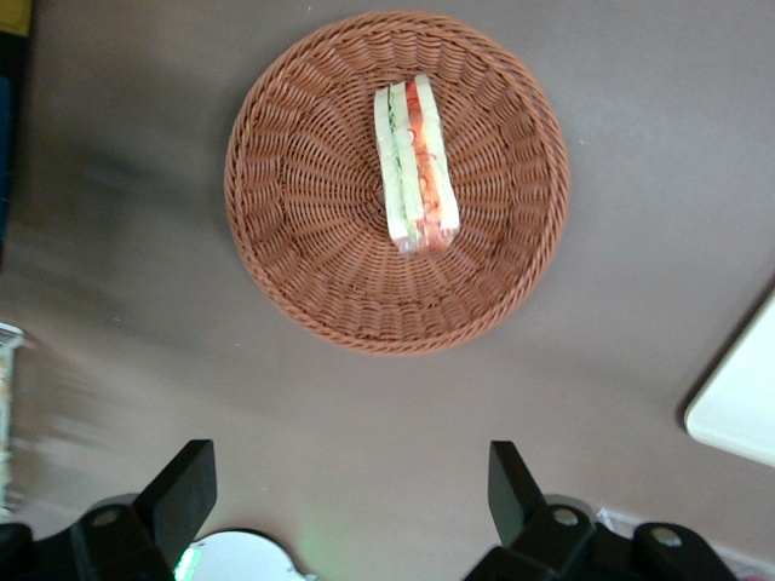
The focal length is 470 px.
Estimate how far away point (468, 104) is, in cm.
40.8
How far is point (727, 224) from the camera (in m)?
0.45
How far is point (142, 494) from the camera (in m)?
0.12
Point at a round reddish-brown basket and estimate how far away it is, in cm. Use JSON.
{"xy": [303, 242], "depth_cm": 46.3}
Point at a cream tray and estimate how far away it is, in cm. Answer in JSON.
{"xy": [739, 400], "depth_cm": 52.1}
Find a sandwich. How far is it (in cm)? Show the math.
Position in the image: (415, 164)
Endpoints: (380, 169), (447, 160)
Size in pixels = sqrt((447 - 380)^2 + (169 - 160)^2) = 68 px
Real size ≈ 5.1 cm
Distance = focal length * real size / size in pixels = 470 * 5.1 / 68 = 35.2 cm
